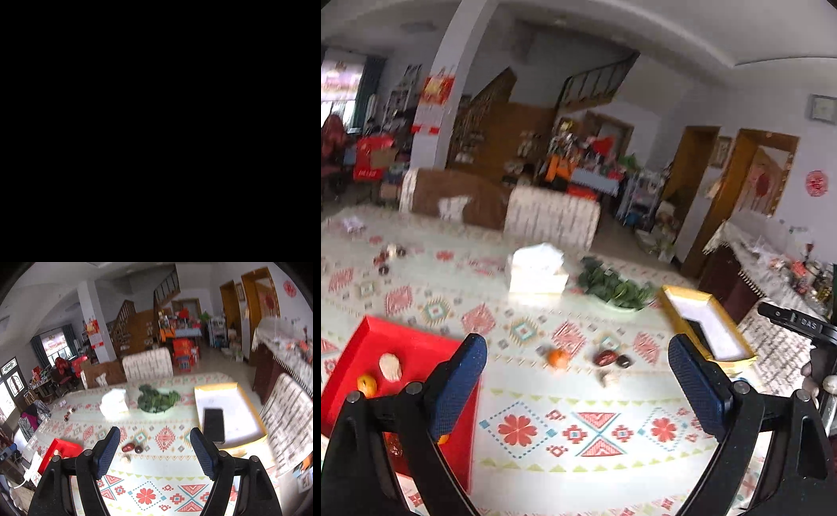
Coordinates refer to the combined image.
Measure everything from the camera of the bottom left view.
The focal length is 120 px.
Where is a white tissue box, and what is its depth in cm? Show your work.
Position in the image: (115, 404)
Edges: (108, 391), (120, 413)
Size in pixels = √((120 − 108)² + (413 − 391)²) = 25 px
Actual size ≈ 12.6 cm
Depth = focal length × actual size ÷ size in pixels = 120 × 12.6 ÷ 25 = 60.5 cm
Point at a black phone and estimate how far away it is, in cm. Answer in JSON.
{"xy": [213, 425], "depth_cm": 37.4}
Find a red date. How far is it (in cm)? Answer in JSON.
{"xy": [128, 447], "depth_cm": 37.3}
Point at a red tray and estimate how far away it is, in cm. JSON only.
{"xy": [62, 449], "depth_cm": 42.3}
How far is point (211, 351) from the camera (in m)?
3.14
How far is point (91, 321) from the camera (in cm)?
206.6
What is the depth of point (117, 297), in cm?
356.8
